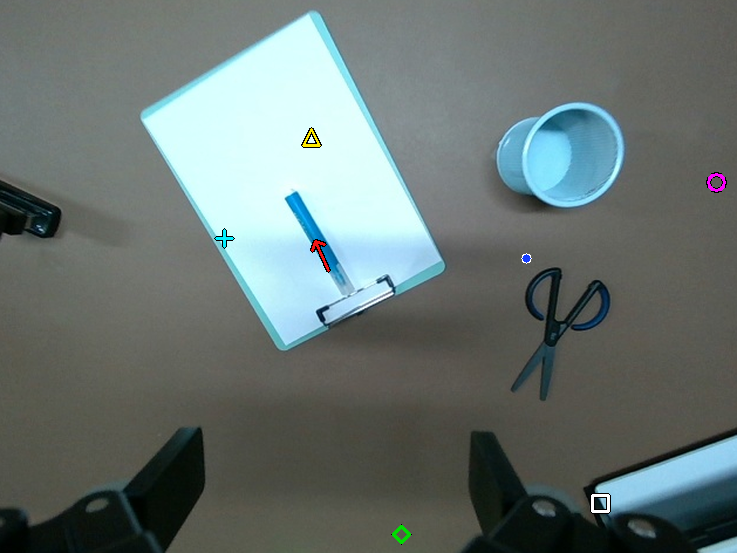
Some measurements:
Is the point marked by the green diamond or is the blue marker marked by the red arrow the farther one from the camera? The point marked by the green diamond
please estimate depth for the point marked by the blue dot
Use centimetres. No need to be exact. 52 centimetres
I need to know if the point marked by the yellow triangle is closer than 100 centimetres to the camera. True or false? True
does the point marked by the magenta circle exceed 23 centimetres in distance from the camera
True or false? True
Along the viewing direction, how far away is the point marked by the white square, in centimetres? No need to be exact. 56 centimetres
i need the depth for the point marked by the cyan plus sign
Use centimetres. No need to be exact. 52 centimetres
